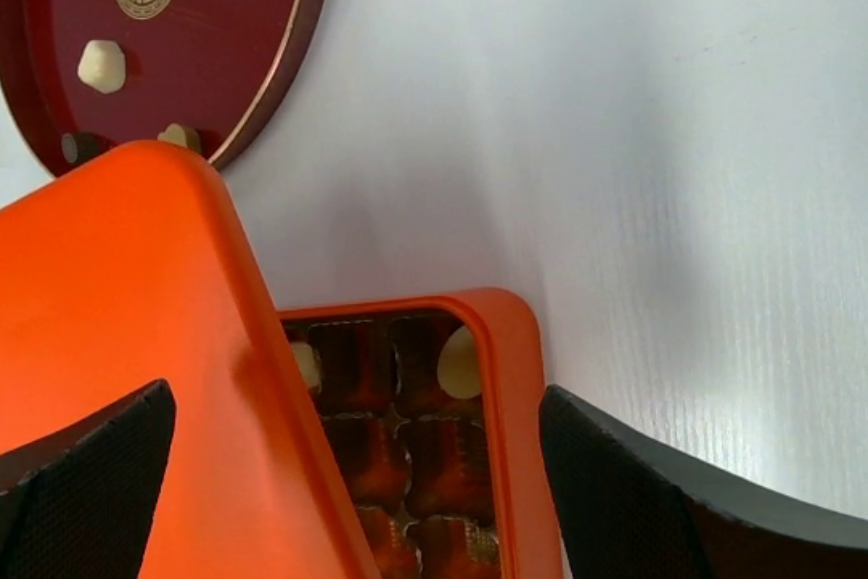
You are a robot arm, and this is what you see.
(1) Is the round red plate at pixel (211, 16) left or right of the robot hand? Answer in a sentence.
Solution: Compared with the jaws, the round red plate is off to the left.
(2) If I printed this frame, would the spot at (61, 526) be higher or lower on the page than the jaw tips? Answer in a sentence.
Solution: In the frame, the spot at (61, 526) appears lower than the jaw tips.
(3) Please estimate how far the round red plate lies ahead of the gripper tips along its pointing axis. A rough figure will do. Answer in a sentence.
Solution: Looking down the gripper's axis, the fingertips are behind the round red plate by 28 centimeters.
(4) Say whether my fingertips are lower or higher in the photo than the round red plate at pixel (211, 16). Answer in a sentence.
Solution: The fingertips are lower in the photo.
